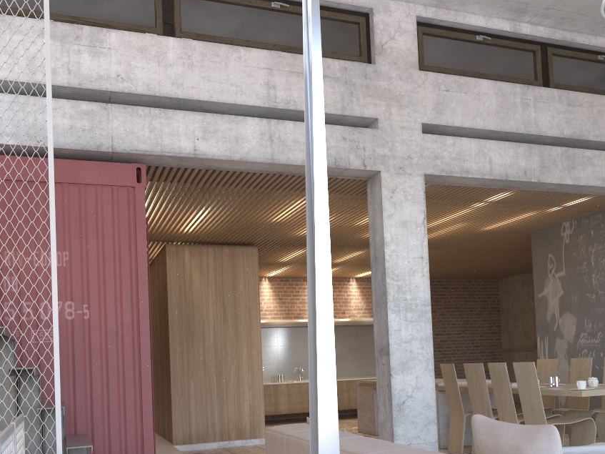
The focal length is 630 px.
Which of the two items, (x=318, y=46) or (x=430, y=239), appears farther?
(x=430, y=239)

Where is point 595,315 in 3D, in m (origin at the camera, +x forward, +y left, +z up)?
(9.13, -4.27, -1.29)

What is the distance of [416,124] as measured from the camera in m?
7.08

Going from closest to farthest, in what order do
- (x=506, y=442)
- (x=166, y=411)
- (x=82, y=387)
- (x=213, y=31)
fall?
1. (x=506, y=442)
2. (x=82, y=387)
3. (x=213, y=31)
4. (x=166, y=411)

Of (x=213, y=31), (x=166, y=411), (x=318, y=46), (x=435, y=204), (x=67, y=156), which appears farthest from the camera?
(x=166, y=411)

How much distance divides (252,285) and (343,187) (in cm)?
328

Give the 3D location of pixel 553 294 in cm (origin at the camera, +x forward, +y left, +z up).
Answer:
(995, -397, -107)

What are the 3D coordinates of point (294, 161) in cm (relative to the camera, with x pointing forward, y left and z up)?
(647, 8, 63)

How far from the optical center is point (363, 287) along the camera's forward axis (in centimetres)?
1525

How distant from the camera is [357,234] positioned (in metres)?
10.1

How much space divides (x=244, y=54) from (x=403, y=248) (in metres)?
2.51

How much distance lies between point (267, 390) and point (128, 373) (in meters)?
7.54

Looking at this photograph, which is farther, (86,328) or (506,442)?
(86,328)

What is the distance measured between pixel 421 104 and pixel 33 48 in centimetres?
390

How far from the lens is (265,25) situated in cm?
679

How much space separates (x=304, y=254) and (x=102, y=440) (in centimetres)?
672

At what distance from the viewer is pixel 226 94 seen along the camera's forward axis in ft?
20.9

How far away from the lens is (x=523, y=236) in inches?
426

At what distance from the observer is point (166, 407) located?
9.82 meters

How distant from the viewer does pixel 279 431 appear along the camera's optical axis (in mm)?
4414

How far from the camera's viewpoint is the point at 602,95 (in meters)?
8.14

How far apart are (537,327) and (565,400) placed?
1278mm

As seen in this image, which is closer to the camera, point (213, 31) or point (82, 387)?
point (82, 387)
